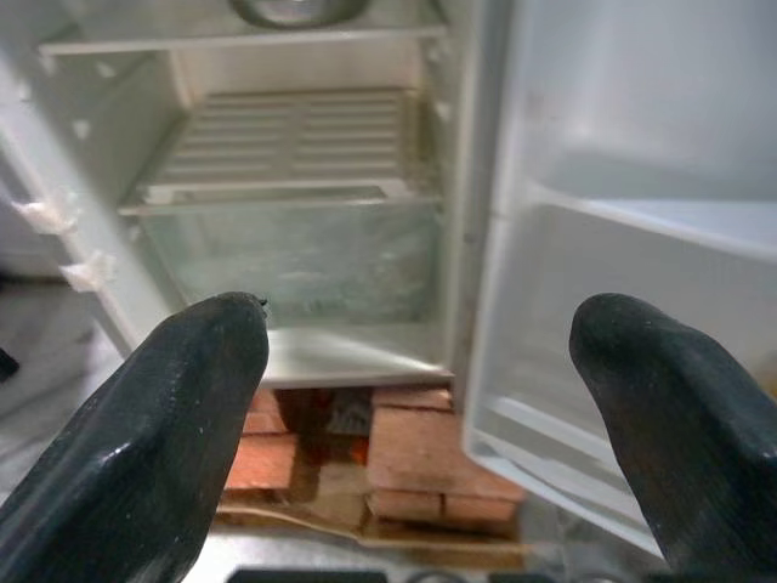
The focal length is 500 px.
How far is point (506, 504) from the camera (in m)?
0.67
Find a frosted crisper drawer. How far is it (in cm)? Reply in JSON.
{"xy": [357, 264], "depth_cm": 63.7}
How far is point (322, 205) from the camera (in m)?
0.56
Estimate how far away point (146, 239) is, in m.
0.60
